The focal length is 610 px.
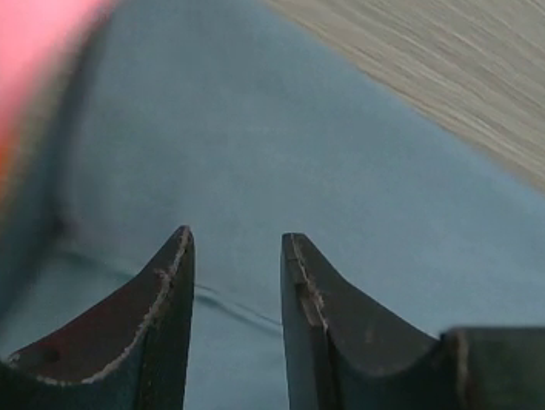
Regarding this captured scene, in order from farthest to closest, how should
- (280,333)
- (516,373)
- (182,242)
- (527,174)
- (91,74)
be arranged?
(527,174), (280,333), (91,74), (182,242), (516,373)

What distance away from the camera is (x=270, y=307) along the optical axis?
0.760 feet

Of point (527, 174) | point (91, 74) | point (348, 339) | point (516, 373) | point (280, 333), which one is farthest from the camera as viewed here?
point (527, 174)

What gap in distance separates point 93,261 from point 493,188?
216 mm

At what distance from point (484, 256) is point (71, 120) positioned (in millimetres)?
212

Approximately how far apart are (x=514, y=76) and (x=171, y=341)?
0.294 metres

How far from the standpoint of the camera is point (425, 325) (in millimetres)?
276

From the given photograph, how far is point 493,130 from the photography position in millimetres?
318

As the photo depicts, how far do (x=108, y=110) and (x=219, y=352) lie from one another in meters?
0.093

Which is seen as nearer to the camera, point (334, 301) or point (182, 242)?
point (334, 301)

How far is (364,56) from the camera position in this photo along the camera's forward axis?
10.62 inches

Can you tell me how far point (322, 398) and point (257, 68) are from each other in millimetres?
176

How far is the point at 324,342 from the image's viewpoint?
84 mm

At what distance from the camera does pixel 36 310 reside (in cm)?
16.5

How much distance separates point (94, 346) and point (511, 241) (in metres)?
0.280

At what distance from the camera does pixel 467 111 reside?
307mm

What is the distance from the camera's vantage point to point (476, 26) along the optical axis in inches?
12.51

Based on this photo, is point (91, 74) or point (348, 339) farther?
point (91, 74)

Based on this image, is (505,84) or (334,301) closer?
(334,301)

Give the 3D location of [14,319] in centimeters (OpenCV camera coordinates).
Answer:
(-6.9, 3.1, 16.1)

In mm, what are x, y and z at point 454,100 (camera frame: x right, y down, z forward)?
(91, -52, 303)

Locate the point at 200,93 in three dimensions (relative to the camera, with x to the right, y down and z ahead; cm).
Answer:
(-2.6, -4.1, 22.1)

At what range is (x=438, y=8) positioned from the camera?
301 millimetres
